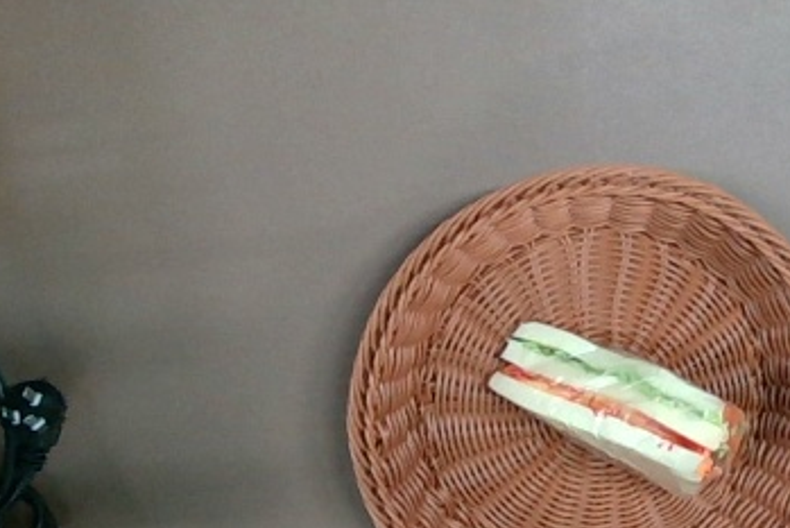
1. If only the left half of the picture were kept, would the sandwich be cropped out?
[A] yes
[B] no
[A] yes
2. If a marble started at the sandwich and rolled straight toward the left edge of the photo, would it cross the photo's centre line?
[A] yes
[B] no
[A] yes
